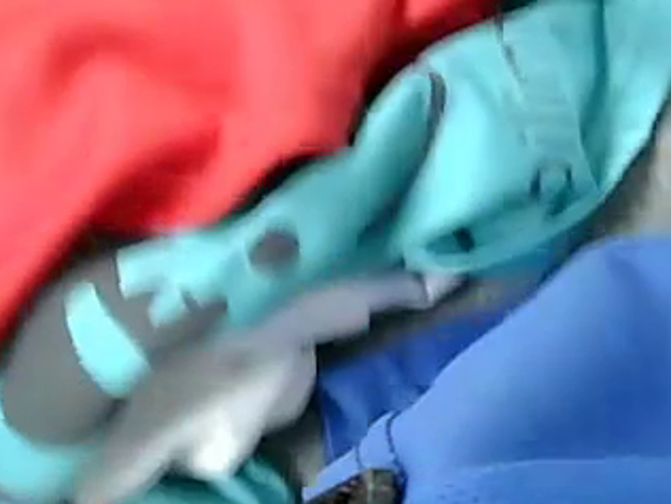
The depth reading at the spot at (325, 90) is 0.204 m.
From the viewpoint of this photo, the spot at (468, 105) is 0.212 m away.
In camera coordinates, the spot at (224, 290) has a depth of 0.190 m.
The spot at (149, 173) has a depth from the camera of 0.201 m.
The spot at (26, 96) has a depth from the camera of 0.216 m.
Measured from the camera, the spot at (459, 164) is 0.211 m away.
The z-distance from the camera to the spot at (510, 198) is 0.214 m.
